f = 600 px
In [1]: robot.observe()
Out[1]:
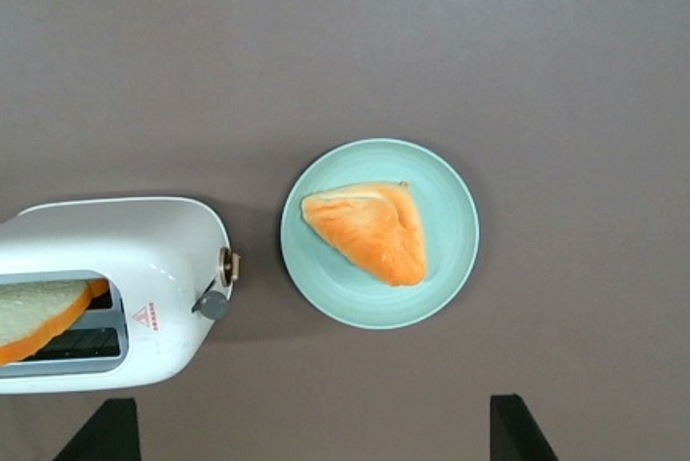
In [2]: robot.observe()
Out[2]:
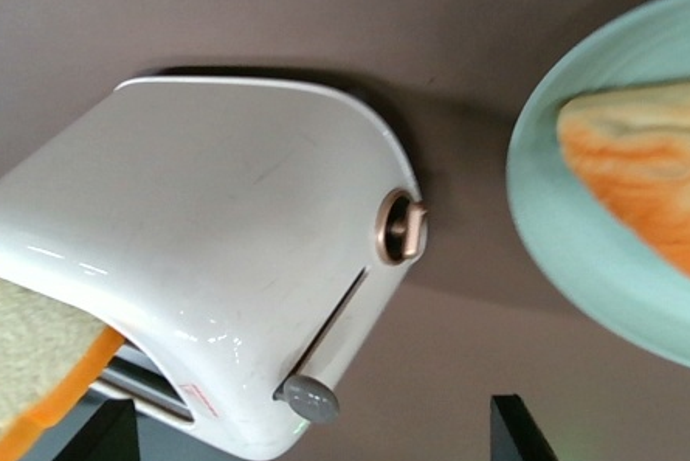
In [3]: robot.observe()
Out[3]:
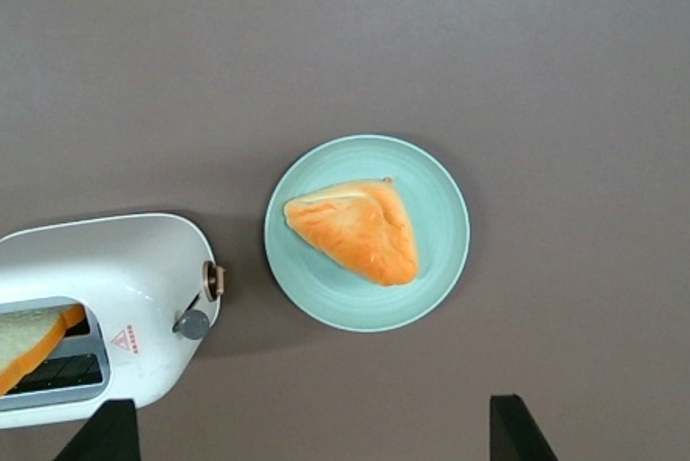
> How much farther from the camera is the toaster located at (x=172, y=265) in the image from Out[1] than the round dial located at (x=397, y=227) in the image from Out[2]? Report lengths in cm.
18.1 cm.
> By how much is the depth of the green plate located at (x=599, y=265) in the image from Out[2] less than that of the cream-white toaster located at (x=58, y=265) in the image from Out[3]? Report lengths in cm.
16.6 cm.
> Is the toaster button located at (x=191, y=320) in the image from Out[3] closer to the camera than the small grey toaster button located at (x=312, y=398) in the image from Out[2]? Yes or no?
No.
